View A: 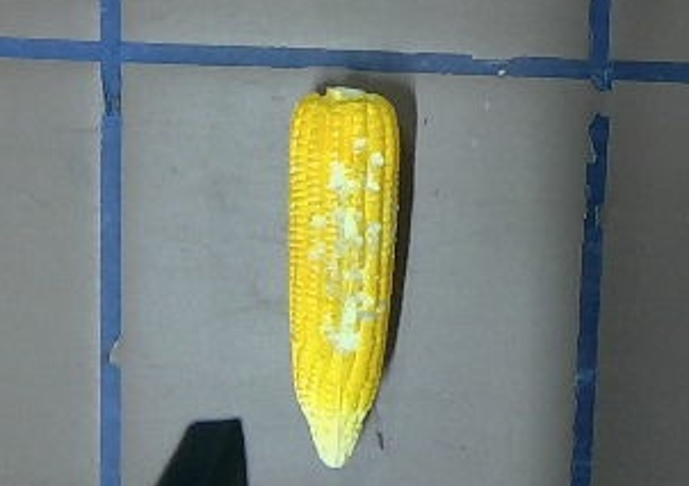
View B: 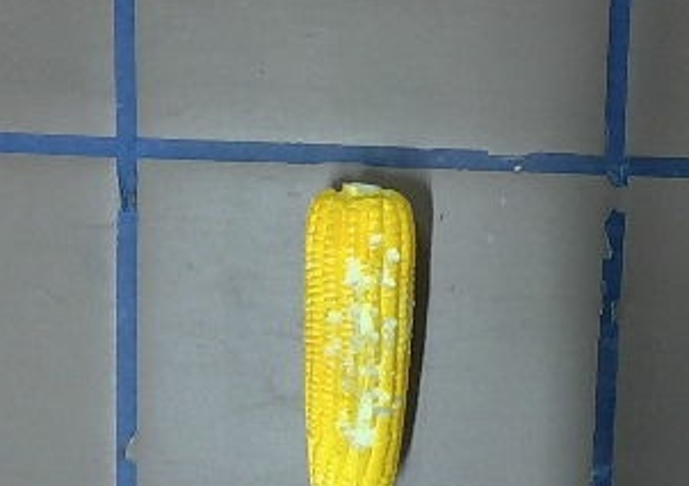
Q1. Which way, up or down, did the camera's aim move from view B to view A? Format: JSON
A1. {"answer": "down"}

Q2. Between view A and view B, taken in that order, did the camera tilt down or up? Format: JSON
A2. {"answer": "up"}

